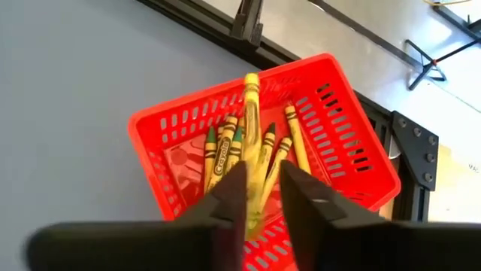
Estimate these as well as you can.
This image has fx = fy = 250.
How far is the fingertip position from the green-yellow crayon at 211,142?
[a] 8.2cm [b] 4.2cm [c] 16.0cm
a

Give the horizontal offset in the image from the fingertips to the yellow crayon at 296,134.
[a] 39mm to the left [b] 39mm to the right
b

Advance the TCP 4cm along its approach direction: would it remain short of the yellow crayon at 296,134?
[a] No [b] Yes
b

